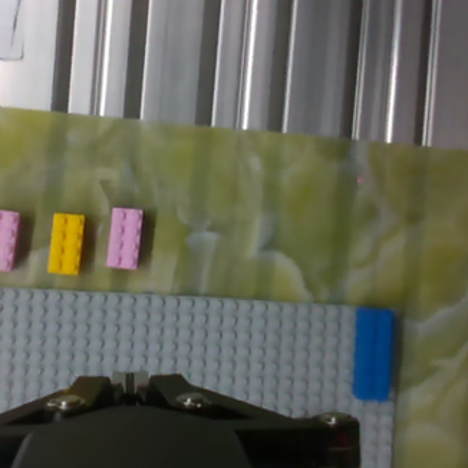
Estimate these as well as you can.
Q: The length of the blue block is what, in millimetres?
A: Approximately 47 mm.
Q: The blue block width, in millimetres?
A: 19 mm wide.
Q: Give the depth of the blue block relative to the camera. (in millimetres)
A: 345 mm, roughly.
